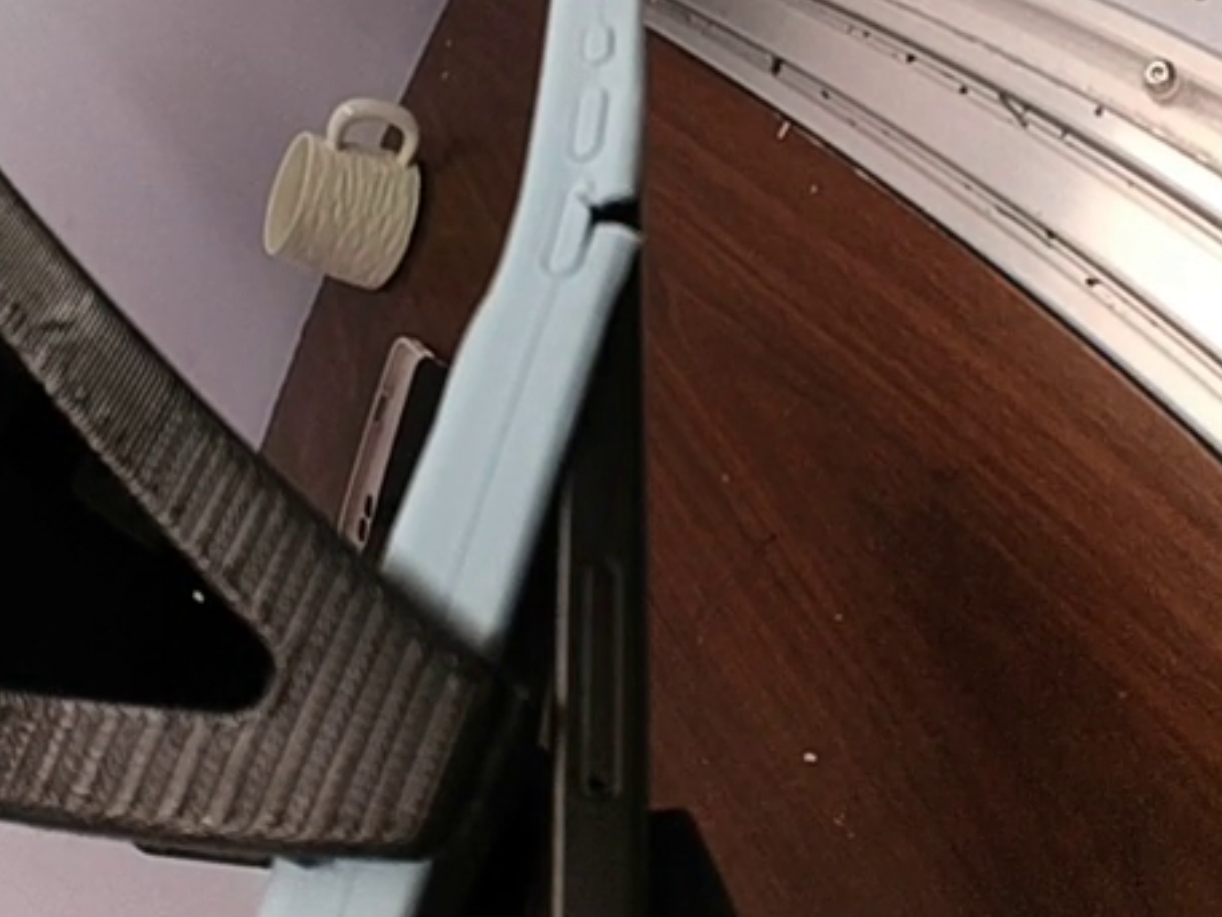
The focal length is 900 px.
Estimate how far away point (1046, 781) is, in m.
0.206
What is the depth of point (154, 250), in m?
0.738
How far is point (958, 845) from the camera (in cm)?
22.2
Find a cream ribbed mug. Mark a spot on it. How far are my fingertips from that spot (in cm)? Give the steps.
Where the fingertips would meet: at (599, 851), depth ≈ 9.3 cm
Cream ribbed mug: at (341, 202), depth ≈ 57.5 cm
Forward = object depth - fingertip depth = 57.5 - 9.3 = 48.2 cm
Right of the fingertips ≈ -16.5 cm
Down from the fingertips ≈ -17.3 cm
Straight-line distance = √(forward² + right² + down²) = √(48.2² + (-16.5)² + (-17.3)²) = 53.8 cm
